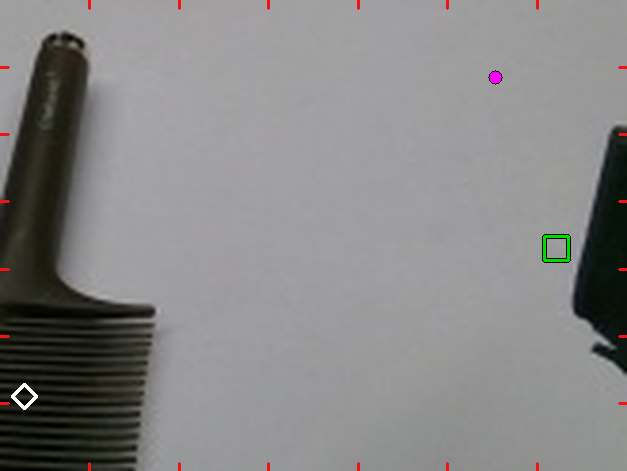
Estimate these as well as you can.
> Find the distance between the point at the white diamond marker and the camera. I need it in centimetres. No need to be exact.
18 centimeters
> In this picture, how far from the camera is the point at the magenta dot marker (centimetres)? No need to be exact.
28 centimeters
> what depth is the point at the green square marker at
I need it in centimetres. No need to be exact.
23 centimeters
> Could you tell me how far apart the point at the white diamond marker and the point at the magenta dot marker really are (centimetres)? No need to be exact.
18 centimeters
